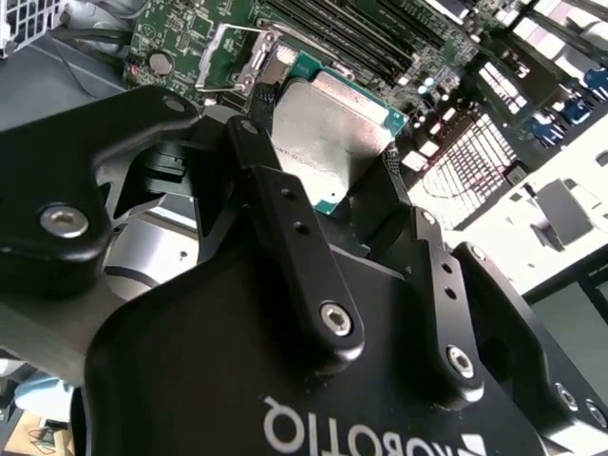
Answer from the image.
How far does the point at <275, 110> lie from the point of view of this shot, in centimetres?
Roughly 14.1 cm.
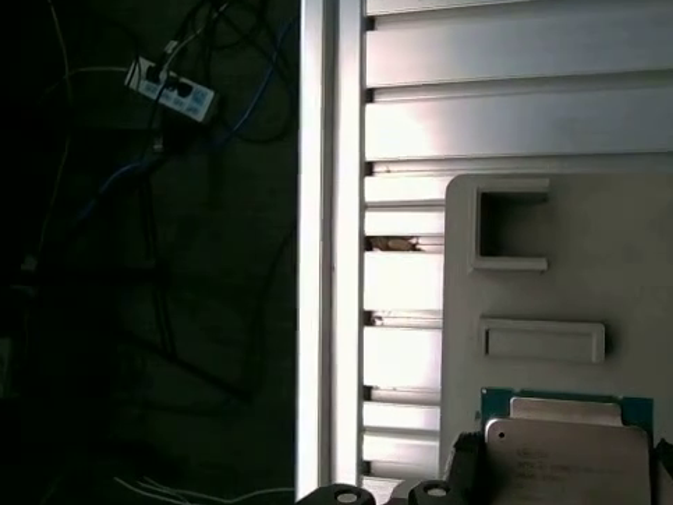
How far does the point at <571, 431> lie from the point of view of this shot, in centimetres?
Roughly 14.1 cm.
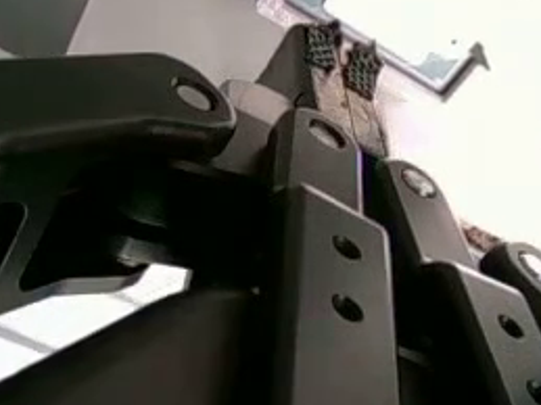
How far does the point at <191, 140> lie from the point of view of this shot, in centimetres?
Roughly 11.3 cm.
